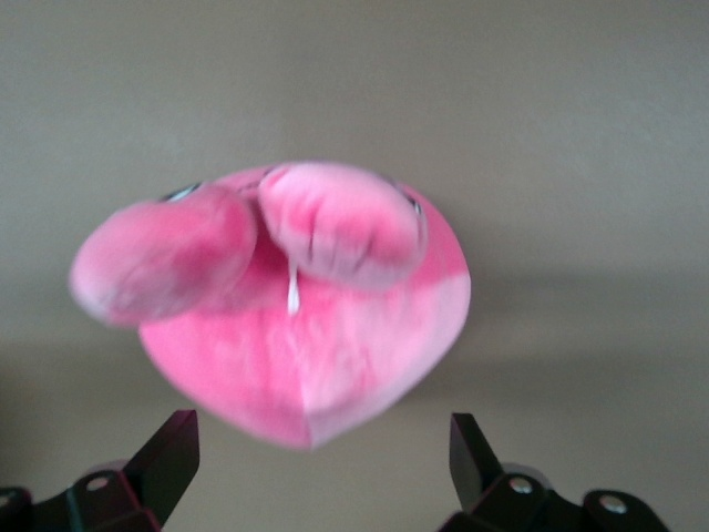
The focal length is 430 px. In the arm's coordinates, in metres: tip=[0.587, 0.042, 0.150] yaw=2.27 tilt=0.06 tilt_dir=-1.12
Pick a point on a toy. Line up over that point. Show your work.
Toy: at (294, 293)
Spot straight below the gripper: (334, 399)
Gap right in the picture ~ -0.015 m
Gap up in the picture ~ 0.048 m
Picture right, in the arm's axes = (cos(yaw), sin(yaw)) = (cos(2.27), sin(2.27)) = (-0.644, 0.765)
Picture up, in the arm's axes = (-sin(yaw), cos(yaw)) = (-0.765, -0.644)
Move = gap right * picture right + gap up * picture up = -0.015 * (-0.644, 0.765) + 0.048 * (-0.765, -0.644) = (-0.027, -0.042) m
New position = tip + move = (0.587, 0.042) + (-0.027, -0.042) = (0.560, 0.000) m
Length of the move = sqrt((-0.027)**2 + (-0.042)**2) = 0.050 m
Already lined up (within 0.02 m)? 0.050 >= 0.02, so no
